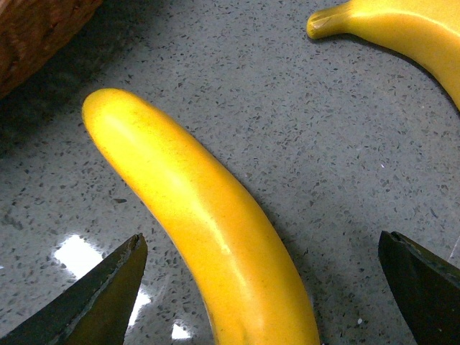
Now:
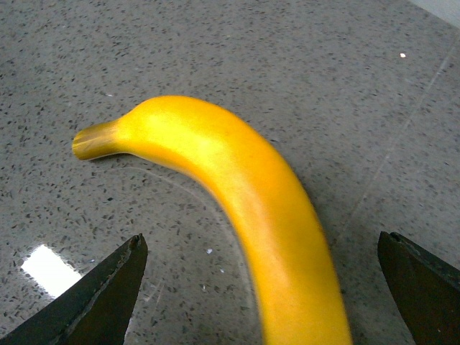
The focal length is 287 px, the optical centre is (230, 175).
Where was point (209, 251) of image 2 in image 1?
[424, 106]
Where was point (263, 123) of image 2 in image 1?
hidden
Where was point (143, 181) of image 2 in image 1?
[357, 57]
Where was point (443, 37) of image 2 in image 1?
out of view
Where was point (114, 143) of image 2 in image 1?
[349, 17]
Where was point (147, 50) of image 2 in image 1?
out of view
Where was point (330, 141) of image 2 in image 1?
out of view
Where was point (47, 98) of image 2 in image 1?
out of view
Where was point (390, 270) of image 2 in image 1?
on the gripper
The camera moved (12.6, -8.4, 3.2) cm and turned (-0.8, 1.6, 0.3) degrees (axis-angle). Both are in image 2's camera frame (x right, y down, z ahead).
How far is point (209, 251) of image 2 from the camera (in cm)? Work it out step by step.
Same point in image 1: (424, 106)
Lens distortion: small
Without the rotation = (424, 106) rotated by (0.8, -1.6, -0.3) degrees = (413, 102)
Parallax in x = 413 - 209 = 204 px
Pixels from centre = 413 - 230 = 183 px
Depth = (focal length * move right - pixels from centre * move ahead) / parallax = (287 * 12.6 - 183 * 3.2) / 204 = (3616.2 - 585.6) / 204 = 3030.6 / 204 = 14.9 cm
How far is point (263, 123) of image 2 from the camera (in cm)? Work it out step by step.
Same point in image 1: hidden, so can't triangulate
Depth by eye ~ 17.3 cm
